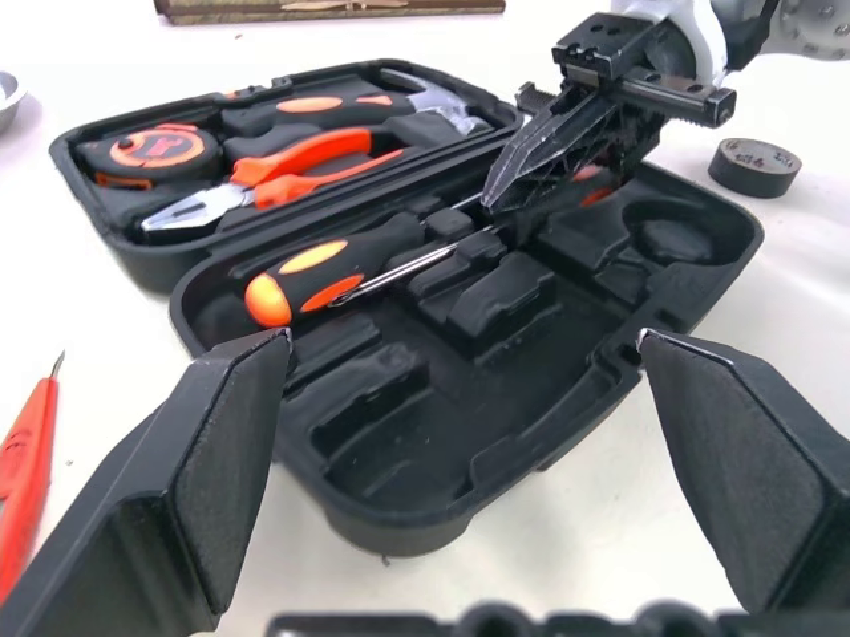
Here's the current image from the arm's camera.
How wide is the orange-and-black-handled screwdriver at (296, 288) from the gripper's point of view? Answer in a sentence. The span of the orange-and-black-handled screwdriver at (296, 288) from edge to edge is 0.022 metres.
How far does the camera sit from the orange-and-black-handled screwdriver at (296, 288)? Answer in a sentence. Judging by eye, the orange-and-black-handled screwdriver at (296, 288) is 0.202 metres from the camera.
